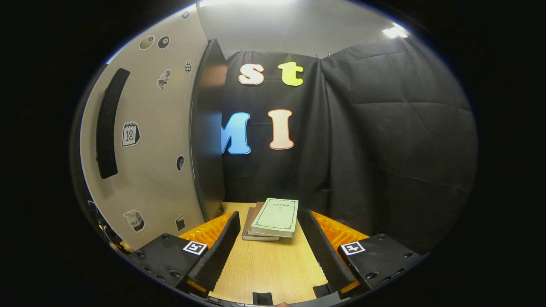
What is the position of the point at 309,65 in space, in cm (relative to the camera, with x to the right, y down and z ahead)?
(29.4, -84.5, 85.6)

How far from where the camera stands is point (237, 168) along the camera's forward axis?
876 millimetres

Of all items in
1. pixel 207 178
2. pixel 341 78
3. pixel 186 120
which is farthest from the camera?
pixel 341 78

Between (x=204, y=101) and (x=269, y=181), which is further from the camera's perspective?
(x=269, y=181)

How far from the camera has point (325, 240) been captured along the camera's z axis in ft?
0.26

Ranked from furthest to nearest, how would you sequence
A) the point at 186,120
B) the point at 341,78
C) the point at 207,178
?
1. the point at 341,78
2. the point at 207,178
3. the point at 186,120

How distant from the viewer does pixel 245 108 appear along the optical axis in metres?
0.84

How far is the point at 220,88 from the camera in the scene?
579mm

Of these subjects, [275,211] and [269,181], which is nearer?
[275,211]

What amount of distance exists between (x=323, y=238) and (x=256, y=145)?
830mm

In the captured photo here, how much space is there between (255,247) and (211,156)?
47.5 centimetres

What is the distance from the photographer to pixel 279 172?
92.6 cm

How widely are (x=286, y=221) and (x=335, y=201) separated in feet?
1.42

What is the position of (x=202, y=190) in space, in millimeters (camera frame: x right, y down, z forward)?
(-241, 131, 403)

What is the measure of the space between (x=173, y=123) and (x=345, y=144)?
81.7cm

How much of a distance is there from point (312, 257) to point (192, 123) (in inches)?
26.67

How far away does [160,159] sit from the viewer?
219 mm

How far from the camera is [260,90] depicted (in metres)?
0.85

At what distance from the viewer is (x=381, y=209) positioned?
51.5 cm

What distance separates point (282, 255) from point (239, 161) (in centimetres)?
67.3

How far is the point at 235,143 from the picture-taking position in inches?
33.21

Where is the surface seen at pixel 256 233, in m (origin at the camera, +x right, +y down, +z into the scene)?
(-0.075, 0.374, 0.501)

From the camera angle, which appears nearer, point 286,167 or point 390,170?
point 390,170
